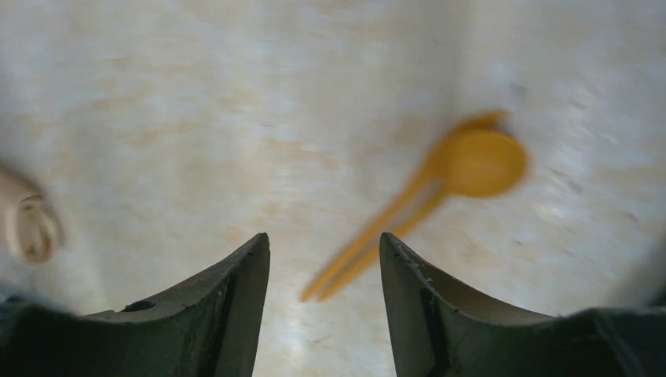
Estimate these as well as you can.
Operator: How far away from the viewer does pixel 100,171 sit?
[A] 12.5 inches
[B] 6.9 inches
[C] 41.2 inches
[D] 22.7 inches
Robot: [A] 12.5 inches
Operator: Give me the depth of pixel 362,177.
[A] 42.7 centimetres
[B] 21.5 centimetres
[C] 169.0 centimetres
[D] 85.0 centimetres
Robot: [B] 21.5 centimetres
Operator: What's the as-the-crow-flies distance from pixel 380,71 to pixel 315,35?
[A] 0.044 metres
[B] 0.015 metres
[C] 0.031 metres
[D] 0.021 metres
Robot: [A] 0.044 metres
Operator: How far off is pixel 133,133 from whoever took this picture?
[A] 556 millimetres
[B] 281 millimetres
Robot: [B] 281 millimetres
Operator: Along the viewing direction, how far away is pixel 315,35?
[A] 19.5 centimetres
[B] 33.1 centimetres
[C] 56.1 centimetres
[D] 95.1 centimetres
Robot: [A] 19.5 centimetres
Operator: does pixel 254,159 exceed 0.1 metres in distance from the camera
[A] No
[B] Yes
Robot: [B] Yes
